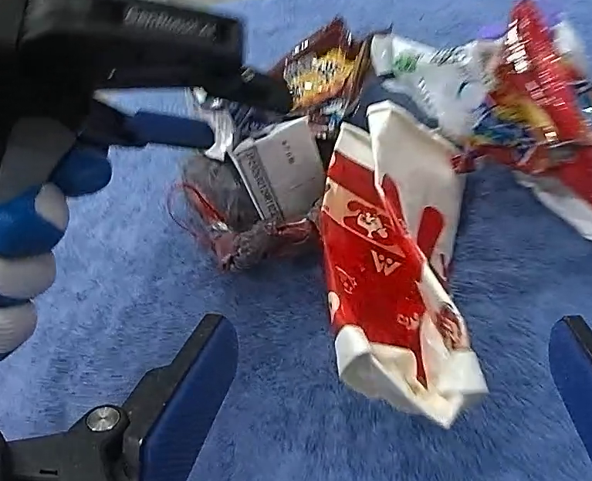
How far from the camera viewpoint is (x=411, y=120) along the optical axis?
19.2cm

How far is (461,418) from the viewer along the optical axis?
6.08 inches

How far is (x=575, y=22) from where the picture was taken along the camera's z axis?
0.254 meters

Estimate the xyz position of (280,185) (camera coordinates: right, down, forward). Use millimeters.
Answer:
(-7, -24, 211)

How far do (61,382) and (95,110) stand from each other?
0.505ft

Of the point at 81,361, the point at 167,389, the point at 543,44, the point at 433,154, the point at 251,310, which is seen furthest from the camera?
the point at 81,361

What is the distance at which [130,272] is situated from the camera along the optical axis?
0.909 ft

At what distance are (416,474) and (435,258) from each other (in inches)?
3.35

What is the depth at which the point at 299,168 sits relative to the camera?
208 mm

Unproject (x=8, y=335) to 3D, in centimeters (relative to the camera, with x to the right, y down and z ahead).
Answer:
(-10.9, 3.7, 15.1)

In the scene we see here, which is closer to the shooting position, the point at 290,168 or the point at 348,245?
the point at 348,245

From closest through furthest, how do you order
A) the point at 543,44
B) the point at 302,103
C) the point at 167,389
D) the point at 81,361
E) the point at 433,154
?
1. the point at 167,389
2. the point at 543,44
3. the point at 433,154
4. the point at 81,361
5. the point at 302,103

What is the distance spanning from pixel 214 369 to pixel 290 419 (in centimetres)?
8.9

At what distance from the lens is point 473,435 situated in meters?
0.149

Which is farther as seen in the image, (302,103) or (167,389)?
(302,103)

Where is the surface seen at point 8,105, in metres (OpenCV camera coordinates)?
(-0.104, -0.043, 0.140)

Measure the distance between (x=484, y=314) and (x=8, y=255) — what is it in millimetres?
178

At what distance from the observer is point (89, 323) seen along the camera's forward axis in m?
0.267

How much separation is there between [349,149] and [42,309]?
24.4 centimetres

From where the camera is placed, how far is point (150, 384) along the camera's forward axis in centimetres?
9.2

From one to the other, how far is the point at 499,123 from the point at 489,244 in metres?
0.053

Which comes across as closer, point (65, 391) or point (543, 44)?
point (543, 44)

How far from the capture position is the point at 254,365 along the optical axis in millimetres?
205
